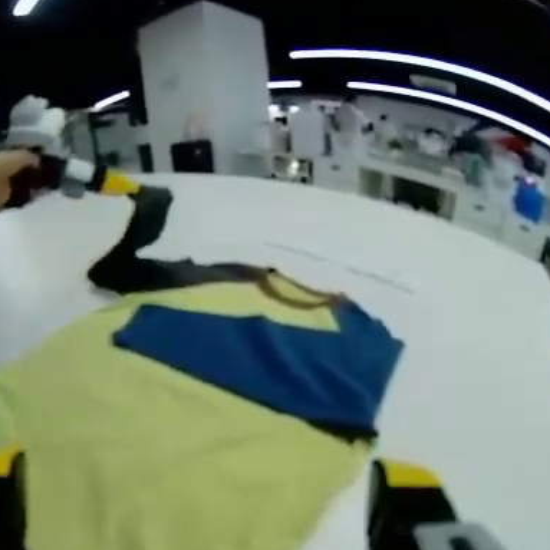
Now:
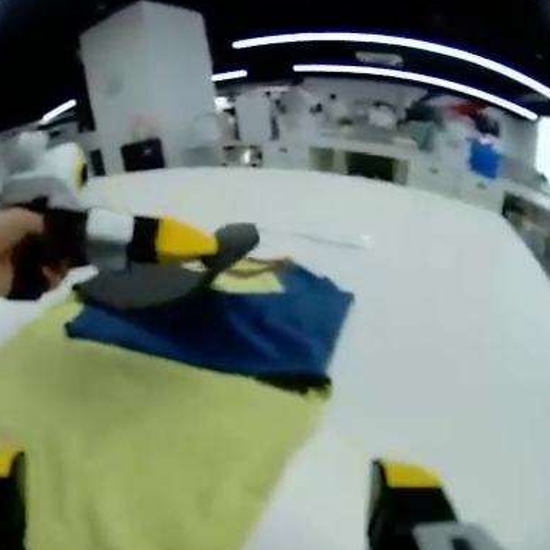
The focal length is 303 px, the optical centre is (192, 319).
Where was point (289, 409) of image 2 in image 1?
[334, 458]
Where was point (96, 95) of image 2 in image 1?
[151, 90]
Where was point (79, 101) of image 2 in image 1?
[133, 93]
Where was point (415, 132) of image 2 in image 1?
[463, 164]
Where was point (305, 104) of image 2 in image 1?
[357, 122]
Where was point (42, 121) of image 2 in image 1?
[93, 108]
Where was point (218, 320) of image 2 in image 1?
[270, 353]
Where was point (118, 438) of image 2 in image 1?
[160, 465]
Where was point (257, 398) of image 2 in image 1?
[303, 441]
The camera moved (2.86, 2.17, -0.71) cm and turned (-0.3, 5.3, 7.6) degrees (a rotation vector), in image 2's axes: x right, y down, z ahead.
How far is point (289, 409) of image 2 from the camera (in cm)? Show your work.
Match in image 1: (334, 458)
Lens distortion: too large to triangulate
Depth by eye: about 21.5 cm
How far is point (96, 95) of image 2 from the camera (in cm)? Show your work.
Match in image 1: (151, 90)
Lens distortion: too large to triangulate
Depth by eye: about 246.4 cm
